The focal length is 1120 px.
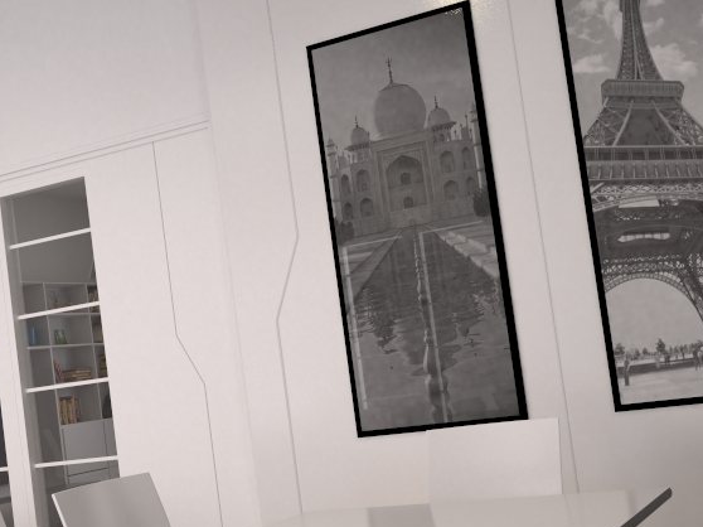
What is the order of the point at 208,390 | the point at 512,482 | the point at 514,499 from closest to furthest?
the point at 514,499, the point at 512,482, the point at 208,390

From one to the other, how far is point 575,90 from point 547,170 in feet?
1.11

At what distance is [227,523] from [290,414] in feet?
2.42

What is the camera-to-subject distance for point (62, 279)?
596 centimetres

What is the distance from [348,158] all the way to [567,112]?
0.98 metres

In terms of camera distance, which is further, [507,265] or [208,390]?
[208,390]

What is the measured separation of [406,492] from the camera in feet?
15.8

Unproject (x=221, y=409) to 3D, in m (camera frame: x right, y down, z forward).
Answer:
(-0.64, 0.72, 5.45)

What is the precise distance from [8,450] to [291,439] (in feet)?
6.18

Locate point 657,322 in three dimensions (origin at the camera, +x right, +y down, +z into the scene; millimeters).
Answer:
(1185, 229, 4376)

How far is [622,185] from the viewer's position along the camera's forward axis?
445 cm

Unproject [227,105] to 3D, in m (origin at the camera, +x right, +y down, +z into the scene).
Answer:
(-0.59, -0.74, 5.29)

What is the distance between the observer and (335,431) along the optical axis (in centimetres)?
499

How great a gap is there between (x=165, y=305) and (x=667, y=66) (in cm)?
266

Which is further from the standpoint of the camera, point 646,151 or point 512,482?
point 646,151

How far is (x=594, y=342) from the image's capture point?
14.8 feet

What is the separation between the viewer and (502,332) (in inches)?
183

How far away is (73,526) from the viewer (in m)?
3.26

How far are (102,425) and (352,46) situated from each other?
2.39 metres

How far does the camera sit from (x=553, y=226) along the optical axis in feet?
15.1

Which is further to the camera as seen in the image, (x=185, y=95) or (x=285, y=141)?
(x=185, y=95)

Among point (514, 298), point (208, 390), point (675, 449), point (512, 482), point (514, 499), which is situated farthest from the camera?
point (208, 390)

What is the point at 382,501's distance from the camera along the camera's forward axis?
16.0 feet
